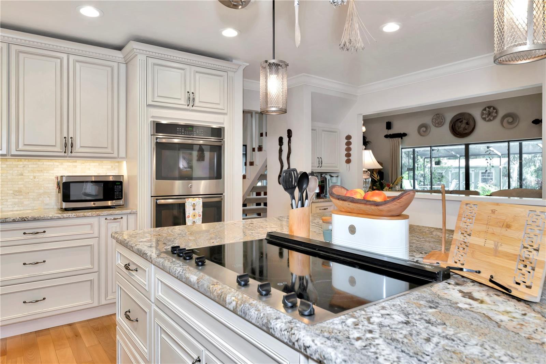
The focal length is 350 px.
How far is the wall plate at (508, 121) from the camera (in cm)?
724.7
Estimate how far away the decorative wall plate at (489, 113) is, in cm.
755.2
